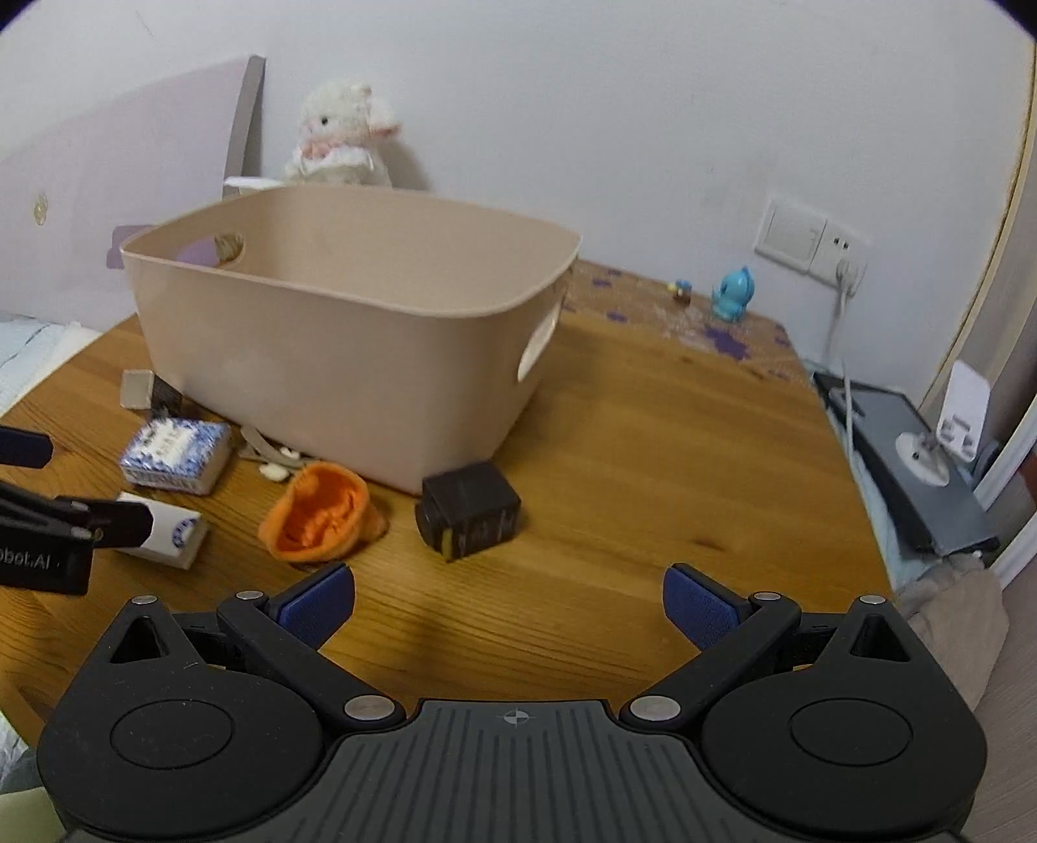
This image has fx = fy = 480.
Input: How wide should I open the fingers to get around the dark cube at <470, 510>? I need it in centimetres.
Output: My estimate is 5.2 centimetres.
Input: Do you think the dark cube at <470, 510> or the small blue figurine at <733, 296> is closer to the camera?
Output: The closer one is the dark cube.
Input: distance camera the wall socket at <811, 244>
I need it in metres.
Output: Depth: 0.531 metres.
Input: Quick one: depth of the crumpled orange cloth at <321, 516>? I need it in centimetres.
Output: It's 22.0 centimetres away.
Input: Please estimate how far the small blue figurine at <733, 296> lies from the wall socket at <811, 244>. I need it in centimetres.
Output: 16.1 centimetres
